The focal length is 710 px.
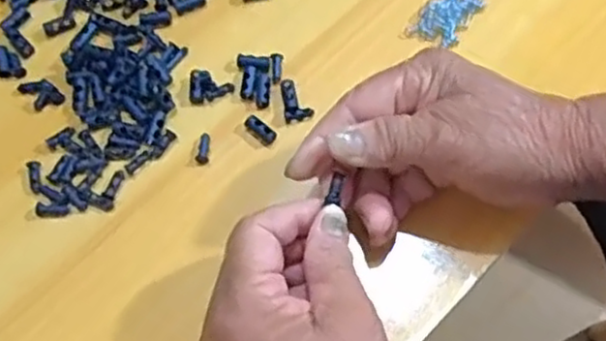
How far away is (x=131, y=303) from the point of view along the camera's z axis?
372 mm

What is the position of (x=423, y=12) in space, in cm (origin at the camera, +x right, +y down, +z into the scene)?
(7.2, -9.5, 42.3)

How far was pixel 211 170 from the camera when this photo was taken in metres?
0.394

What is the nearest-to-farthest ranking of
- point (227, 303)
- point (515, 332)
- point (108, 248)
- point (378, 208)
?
point (227, 303) < point (378, 208) < point (108, 248) < point (515, 332)

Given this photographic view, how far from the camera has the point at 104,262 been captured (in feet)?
1.253

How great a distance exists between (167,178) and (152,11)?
0.359 feet

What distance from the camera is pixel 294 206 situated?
33.5cm

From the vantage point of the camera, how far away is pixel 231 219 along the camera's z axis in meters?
0.384

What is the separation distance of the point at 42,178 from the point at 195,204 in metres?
0.085

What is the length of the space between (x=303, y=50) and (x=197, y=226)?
12.1cm

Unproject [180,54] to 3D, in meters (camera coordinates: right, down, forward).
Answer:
(-0.071, -0.067, 0.425)

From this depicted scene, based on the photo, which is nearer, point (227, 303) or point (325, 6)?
point (227, 303)

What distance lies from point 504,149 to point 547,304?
581mm

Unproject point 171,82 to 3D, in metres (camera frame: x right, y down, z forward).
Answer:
(-0.075, -0.050, 0.417)

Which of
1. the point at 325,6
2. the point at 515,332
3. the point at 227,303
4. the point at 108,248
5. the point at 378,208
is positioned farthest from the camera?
the point at 515,332

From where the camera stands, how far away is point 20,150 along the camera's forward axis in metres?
0.411

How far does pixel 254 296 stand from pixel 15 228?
0.534ft

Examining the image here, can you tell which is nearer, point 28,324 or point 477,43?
point 28,324

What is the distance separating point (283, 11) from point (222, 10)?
0.120 ft

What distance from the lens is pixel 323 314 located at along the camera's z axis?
0.980 ft

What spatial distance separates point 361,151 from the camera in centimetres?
32.7

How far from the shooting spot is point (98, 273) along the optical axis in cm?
38.0

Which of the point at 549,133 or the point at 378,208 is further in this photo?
the point at 378,208
